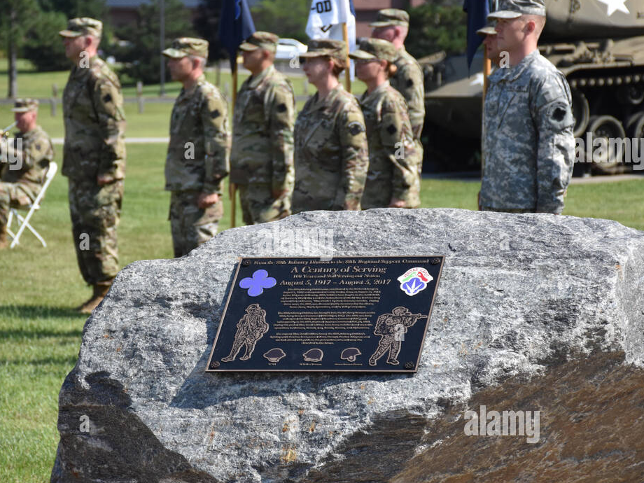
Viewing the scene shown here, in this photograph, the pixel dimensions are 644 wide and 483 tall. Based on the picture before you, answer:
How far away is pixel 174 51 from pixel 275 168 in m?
1.19

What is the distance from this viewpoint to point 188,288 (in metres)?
4.15

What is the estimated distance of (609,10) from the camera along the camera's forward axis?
1714cm

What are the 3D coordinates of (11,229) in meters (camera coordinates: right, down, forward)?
(-3.80, -0.14, 13.14)

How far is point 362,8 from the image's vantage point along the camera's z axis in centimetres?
5489

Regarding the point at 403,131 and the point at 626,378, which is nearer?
the point at 626,378

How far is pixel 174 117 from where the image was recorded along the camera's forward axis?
8344mm

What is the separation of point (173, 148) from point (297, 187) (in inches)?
50.8

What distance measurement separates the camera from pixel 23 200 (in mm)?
12058

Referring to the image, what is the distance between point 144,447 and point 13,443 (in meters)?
2.26

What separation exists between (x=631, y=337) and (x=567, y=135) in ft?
6.37

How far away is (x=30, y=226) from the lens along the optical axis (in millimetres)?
12370

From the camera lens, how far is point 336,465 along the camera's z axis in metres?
3.52

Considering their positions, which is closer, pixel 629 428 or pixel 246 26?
pixel 629 428

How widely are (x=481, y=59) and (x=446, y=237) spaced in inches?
582

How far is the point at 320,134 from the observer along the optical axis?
7.12m

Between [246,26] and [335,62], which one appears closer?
[335,62]

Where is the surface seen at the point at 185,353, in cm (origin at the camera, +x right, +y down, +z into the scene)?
(-50, 41, 388)

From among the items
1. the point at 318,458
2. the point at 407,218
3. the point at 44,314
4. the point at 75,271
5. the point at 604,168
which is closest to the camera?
the point at 318,458

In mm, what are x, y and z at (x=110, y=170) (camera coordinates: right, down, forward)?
(-1684, -567, 8592)

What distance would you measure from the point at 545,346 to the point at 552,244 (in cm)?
57

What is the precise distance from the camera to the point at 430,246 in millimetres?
4220

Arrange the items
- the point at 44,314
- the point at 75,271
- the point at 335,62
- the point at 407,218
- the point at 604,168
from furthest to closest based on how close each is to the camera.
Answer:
the point at 604,168, the point at 75,271, the point at 44,314, the point at 335,62, the point at 407,218
